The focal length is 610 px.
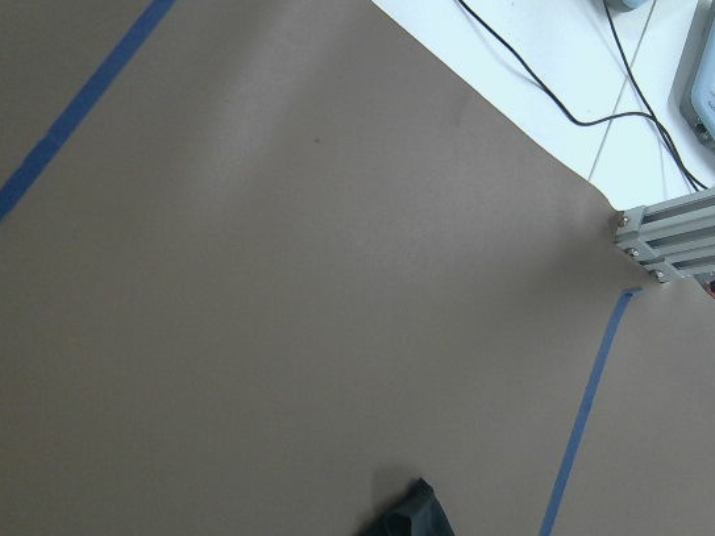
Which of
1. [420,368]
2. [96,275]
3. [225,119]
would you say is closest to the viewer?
[96,275]

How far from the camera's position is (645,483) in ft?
1.543

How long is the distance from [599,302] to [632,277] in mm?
45

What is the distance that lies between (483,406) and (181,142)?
25.7 cm

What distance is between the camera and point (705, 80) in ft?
2.388

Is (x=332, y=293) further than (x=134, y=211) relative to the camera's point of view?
Yes

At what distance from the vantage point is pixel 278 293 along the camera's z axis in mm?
365

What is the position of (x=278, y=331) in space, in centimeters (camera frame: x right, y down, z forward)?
(-4.7, 3.7, 36.1)

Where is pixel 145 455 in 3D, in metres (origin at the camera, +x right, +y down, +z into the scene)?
(-0.111, 0.098, 0.317)

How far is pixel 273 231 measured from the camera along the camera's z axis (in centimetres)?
37.2

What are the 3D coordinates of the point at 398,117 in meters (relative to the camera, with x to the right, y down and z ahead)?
(0.028, -0.104, 0.428)

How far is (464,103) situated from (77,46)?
0.261 meters

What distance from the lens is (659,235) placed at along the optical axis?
469 millimetres

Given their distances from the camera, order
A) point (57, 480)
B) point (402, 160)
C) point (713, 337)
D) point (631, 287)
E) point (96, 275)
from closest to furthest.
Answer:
1. point (57, 480)
2. point (96, 275)
3. point (402, 160)
4. point (631, 287)
5. point (713, 337)

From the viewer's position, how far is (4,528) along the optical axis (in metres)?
0.285

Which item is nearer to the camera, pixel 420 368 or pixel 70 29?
pixel 70 29

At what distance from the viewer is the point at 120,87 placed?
0.346m

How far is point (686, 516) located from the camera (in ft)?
1.591

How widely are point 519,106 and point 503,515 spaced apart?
0.403 meters

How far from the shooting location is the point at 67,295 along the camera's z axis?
0.315 metres

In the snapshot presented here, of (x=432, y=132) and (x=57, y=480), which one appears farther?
(x=432, y=132)

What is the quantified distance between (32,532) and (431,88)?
0.366 m

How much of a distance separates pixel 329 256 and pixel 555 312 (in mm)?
186
